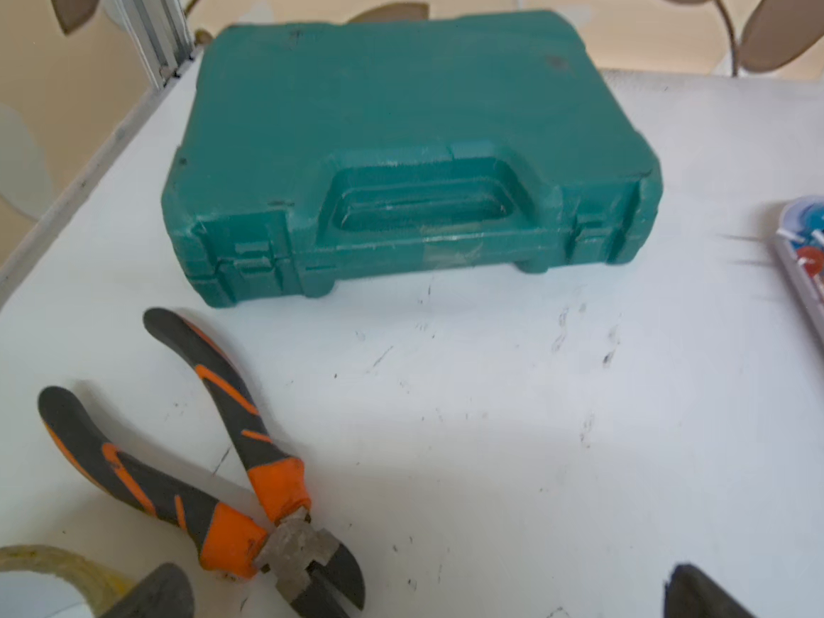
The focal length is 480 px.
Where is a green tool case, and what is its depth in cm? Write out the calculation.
Position in the image: (400, 147)
Edge pixels: (169, 173), (629, 123)
Size in pixels = √((629 − 169)² + (173 − 123)²) = 463 px
Physical size ≈ 23.3 cm
Distance from the camera = focal length × physical size / size in pixels = 480 × 23.3 / 463 = 24.2 cm
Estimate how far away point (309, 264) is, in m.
0.23
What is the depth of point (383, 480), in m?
0.20
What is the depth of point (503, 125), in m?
0.25
